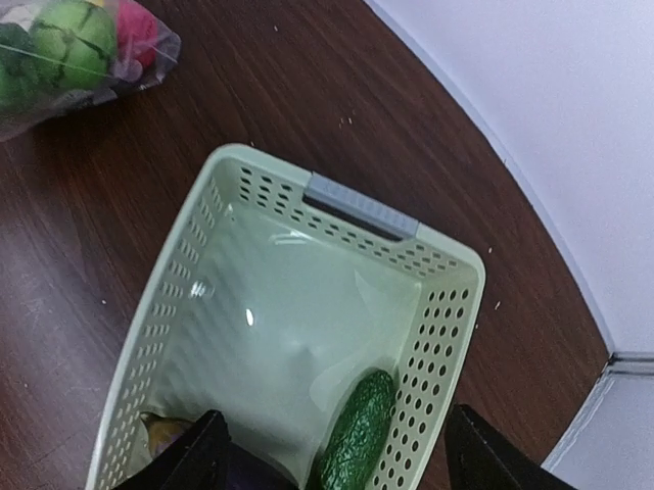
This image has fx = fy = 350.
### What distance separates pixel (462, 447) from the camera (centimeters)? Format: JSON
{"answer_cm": 7.8}

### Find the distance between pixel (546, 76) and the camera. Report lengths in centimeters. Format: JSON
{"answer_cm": 29.2}

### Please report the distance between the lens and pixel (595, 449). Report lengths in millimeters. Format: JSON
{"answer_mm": 309}

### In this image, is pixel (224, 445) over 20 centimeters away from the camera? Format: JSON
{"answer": false}

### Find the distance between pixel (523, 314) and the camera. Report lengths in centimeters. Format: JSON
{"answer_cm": 34.3}

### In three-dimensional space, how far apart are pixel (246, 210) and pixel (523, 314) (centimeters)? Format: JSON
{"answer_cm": 31.1}

